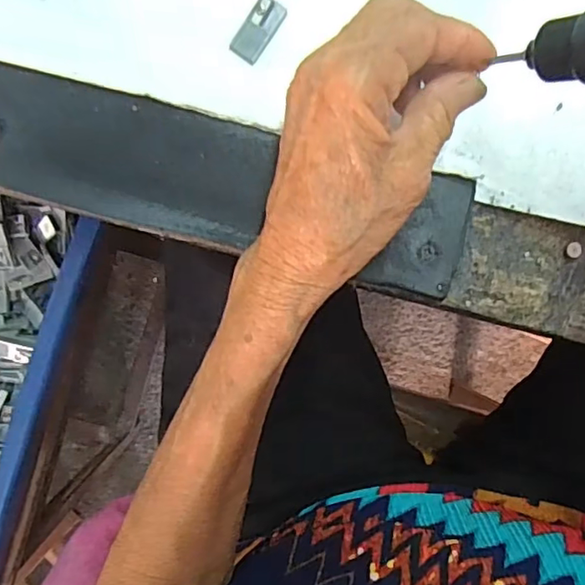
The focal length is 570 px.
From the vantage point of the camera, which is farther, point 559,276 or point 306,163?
point 559,276

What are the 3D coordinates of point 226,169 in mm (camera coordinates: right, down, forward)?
(-28, -52, 255)

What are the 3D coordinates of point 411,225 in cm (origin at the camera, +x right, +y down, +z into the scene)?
(5.5, -3.0, 26.2)

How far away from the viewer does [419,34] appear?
0.674 ft

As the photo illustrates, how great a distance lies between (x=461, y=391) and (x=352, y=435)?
64.0 cm

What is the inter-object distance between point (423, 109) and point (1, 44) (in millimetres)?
173

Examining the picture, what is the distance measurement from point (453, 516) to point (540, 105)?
0.212 m

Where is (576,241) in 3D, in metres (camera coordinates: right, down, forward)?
(0.141, -0.025, 0.277)

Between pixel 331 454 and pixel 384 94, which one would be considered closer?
pixel 384 94

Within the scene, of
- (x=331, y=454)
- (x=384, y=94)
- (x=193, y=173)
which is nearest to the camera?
(x=384, y=94)

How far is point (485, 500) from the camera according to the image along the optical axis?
0.314 m

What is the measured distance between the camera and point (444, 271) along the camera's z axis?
26.3 cm

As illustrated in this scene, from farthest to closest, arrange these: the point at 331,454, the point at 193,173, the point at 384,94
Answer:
1. the point at 331,454
2. the point at 193,173
3. the point at 384,94

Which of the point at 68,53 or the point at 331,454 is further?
the point at 331,454

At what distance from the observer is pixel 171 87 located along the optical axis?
25.3 cm

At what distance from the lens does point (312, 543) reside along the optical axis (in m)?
0.274

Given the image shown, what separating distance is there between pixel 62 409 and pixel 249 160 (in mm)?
293

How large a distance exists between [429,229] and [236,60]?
11.3cm

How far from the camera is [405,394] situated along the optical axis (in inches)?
20.45

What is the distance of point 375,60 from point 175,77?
0.099 metres

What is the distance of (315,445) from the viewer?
13.45 inches

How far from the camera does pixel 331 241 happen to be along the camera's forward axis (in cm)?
20.7

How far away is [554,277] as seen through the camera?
0.278 meters
